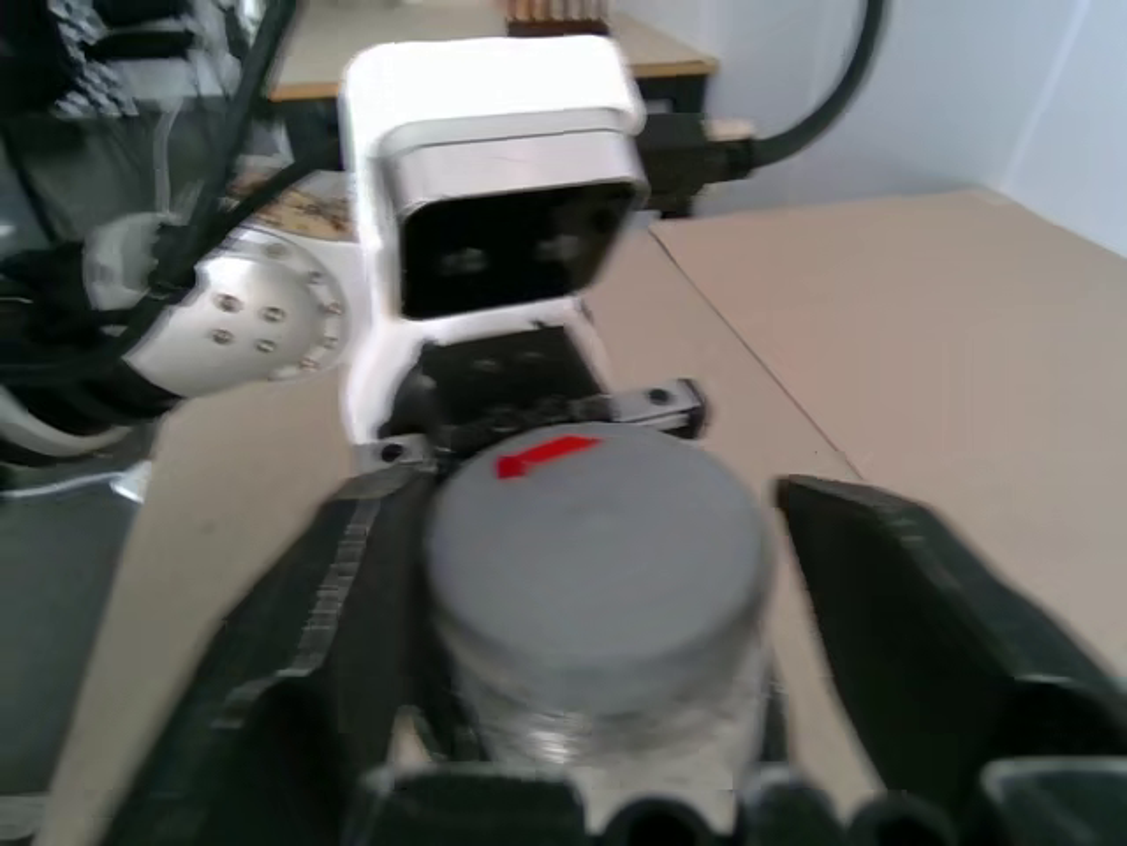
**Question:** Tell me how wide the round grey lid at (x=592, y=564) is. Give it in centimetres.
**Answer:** 4.4 cm

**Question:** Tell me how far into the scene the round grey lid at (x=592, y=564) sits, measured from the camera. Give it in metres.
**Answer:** 0.089 m

